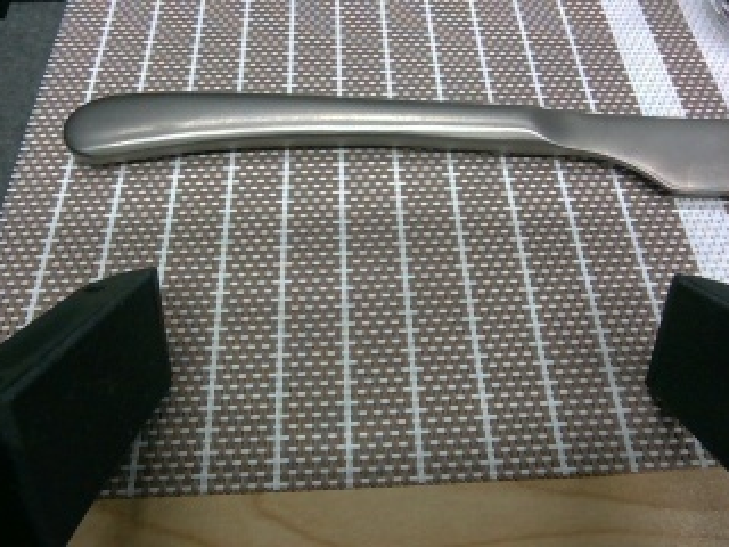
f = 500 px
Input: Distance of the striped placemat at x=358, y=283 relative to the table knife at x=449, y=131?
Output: Estimated: 43 millimetres.
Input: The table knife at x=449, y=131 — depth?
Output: The camera is 116 millimetres from the table knife at x=449, y=131.
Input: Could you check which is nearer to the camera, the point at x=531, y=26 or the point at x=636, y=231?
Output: The closer one is the point at x=636, y=231.
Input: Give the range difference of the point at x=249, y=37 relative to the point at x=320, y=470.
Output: By about 46 millimetres.
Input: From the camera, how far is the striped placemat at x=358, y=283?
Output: Depth: 105 millimetres.
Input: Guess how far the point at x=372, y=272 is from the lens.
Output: The depth is 106 millimetres.
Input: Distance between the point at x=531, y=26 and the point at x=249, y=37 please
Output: Around 79 millimetres.
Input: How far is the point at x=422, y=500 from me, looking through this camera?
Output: 87 millimetres, roughly.
